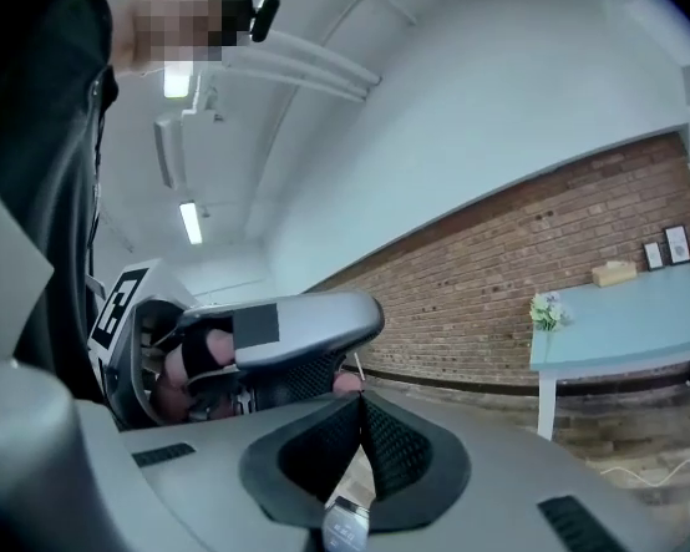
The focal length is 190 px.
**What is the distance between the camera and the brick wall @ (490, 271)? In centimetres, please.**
106.1 centimetres.

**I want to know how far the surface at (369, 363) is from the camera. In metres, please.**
2.285 metres.

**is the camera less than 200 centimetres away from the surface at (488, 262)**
Yes.

